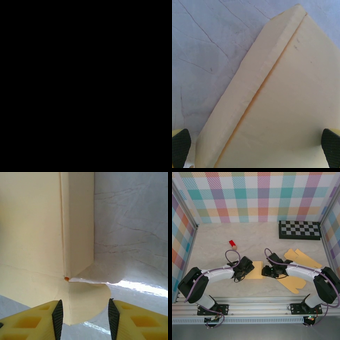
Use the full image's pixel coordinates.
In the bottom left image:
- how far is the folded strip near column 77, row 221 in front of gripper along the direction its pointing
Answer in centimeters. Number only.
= 3.7
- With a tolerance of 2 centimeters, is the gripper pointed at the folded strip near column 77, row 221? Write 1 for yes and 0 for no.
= 0
